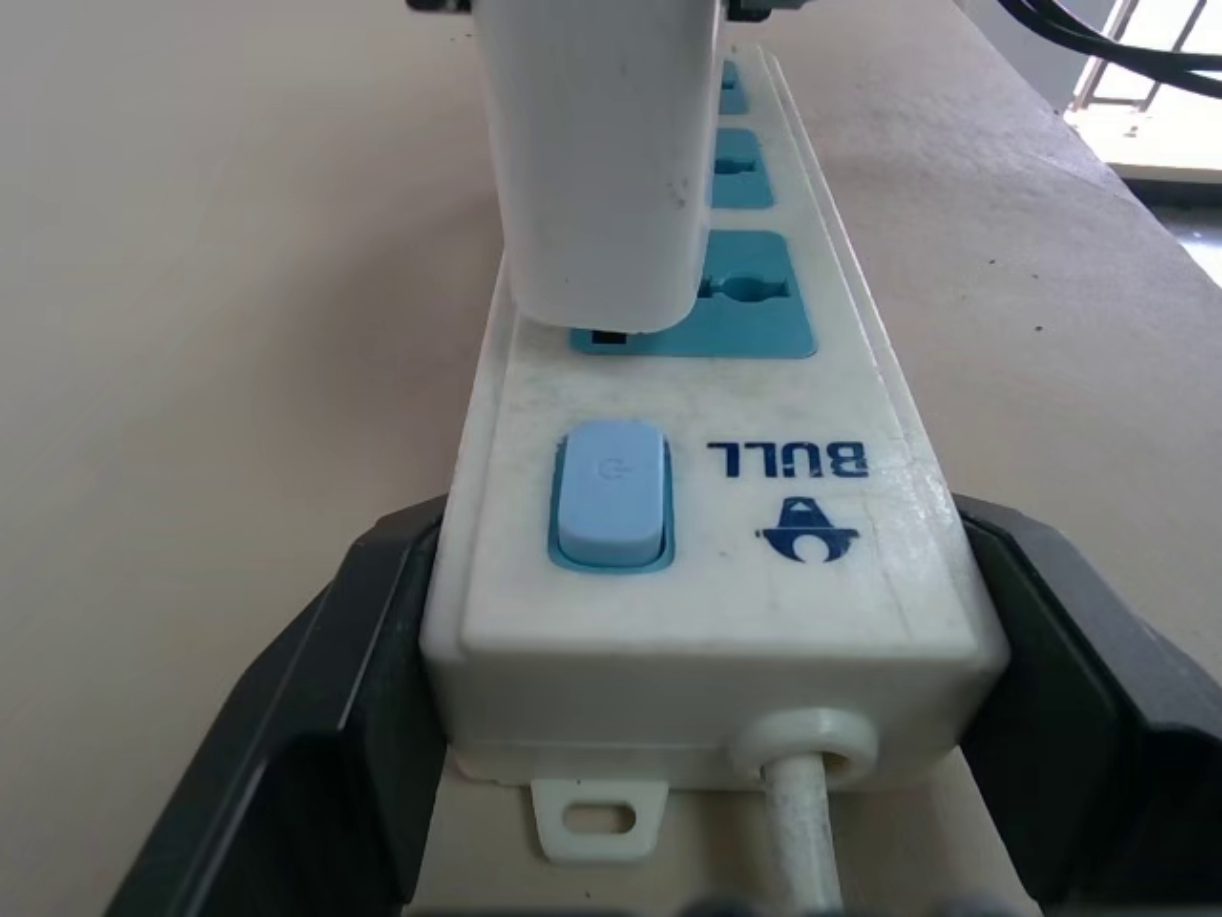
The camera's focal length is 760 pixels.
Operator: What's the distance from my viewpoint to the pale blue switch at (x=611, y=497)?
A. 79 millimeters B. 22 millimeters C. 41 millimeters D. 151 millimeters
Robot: A
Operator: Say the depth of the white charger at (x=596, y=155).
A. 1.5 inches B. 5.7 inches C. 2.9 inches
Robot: C
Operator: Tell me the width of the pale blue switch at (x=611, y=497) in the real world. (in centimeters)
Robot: 1.1 centimeters
